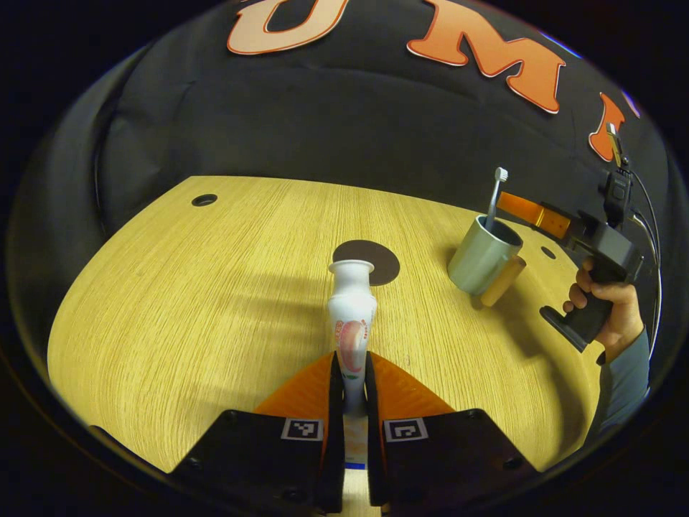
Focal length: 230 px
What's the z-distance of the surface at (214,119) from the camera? From where the picture was taken, the surface at (214,119) is about 40.1cm away.
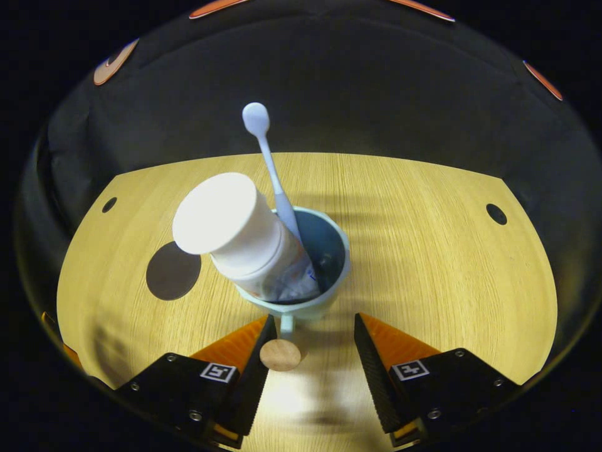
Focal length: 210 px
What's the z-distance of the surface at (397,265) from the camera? From where the picture was taken, the surface at (397,265) is about 20.3cm away.
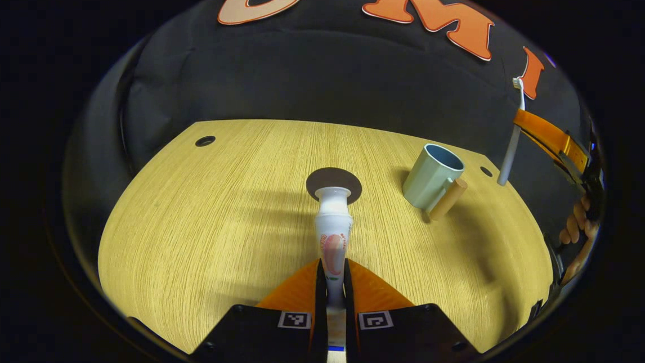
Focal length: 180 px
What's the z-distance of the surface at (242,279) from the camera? From where the picture was taken, the surface at (242,279) is about 16.2cm away.
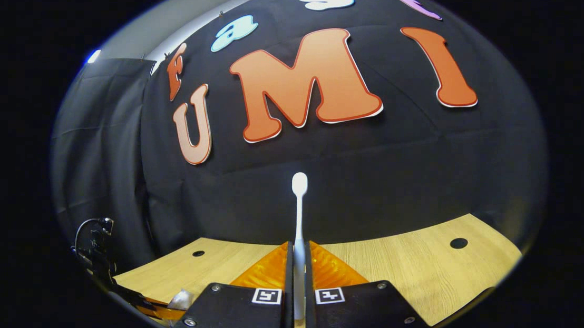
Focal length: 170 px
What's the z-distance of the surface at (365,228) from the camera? From where the picture was taken, the surface at (365,228) is about 40.2cm away.
